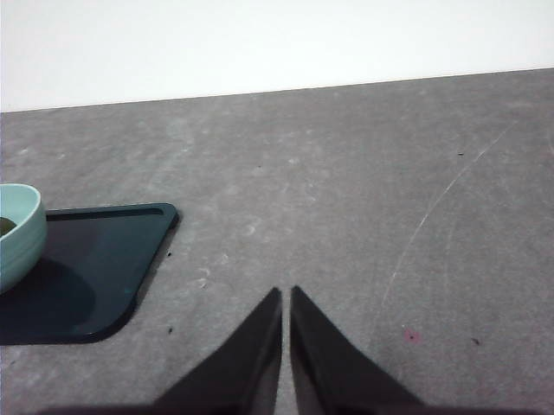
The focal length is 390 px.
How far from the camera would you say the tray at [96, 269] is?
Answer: Estimated at 0.326 metres.
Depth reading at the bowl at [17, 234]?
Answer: 0.282 metres from the camera.
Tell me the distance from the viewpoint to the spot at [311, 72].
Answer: Somewhere near 0.671 metres.
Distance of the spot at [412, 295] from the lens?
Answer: Close to 0.268 metres.
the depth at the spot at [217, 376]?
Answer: Close to 0.074 metres.
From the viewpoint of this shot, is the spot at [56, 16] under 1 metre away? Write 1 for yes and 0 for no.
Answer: 1
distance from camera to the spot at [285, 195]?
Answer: It's about 0.397 metres away.
